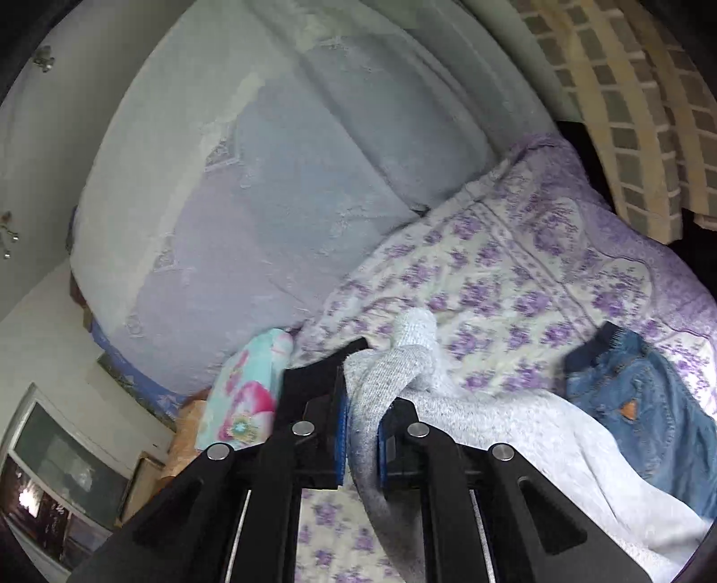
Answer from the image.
The point at <300, 202> lies at roughly 62.6 centimeters from the camera.
The point at <476, 102> lies at roughly 44.7 centimeters from the camera.
The point at <289, 288> lies at roughly 82.5 centimeters from the camera.
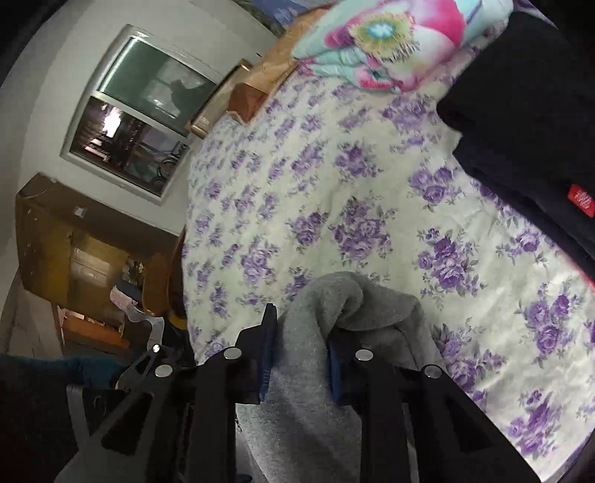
The point at <102, 248> lies at roughly 123.8 centimeters from the camera.
The point at <364, 390> lies at roughly 6.3 centimeters from the camera.
The point at <218, 67> lies at roughly 114.3 centimeters from the camera.
